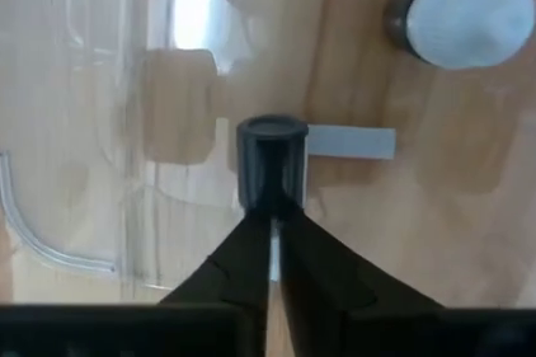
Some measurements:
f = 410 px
[request] What width must the gripper clear to close on the dark-capped bottle near (271, 158) in centimeters? Tell me briefly.
[reply] It's about 1.7 centimeters across.
[request] Does the white-capped bottle near (462, 17) or the dark-capped bottle near (271, 158) sit farther from the camera? Tell me briefly.
[reply] The dark-capped bottle.
